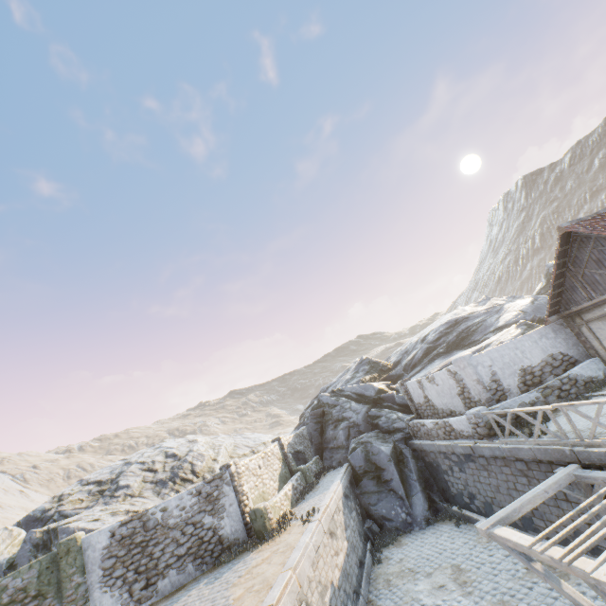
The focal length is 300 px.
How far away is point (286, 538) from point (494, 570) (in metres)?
7.13

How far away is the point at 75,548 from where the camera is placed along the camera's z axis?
35.9ft

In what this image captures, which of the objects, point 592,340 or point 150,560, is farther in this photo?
point 592,340

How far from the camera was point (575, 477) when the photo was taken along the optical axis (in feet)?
25.0

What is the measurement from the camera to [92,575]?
10.8 meters

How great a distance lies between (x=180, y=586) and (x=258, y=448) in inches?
551

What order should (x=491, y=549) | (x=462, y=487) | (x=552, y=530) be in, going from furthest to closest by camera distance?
(x=462, y=487), (x=491, y=549), (x=552, y=530)

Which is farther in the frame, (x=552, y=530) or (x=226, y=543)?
(x=226, y=543)

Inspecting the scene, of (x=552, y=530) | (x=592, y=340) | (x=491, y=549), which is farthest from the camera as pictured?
(x=592, y=340)

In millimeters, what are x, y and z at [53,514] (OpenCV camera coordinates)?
(-13908, 11797, 16891)

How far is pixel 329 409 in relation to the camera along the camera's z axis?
72.3ft

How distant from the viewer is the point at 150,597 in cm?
1098

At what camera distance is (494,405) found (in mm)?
12312

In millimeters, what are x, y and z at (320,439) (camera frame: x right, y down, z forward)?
(1280, 9998, 22141)

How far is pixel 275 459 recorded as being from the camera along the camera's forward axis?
17.6m

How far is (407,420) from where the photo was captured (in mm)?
17719

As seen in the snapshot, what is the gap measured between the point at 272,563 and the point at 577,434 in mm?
9706

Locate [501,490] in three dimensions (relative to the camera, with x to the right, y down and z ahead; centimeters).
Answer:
(749, 710, 1145)

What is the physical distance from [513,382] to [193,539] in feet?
47.9

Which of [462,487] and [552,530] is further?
[462,487]

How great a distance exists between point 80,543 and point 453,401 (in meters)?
16.3

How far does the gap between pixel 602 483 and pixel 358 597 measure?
9.36m

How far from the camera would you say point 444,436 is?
47.8 feet
